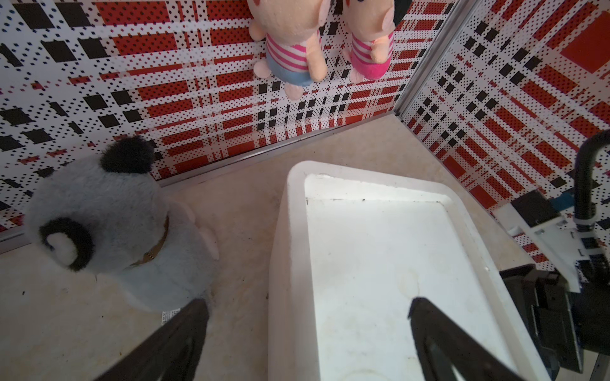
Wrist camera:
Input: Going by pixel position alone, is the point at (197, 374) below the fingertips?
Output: yes
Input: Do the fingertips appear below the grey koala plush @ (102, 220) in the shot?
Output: yes
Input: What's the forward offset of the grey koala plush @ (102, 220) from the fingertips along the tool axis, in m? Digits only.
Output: 0.10
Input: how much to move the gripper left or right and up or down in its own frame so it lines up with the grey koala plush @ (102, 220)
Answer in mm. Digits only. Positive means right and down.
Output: [-187, 24]
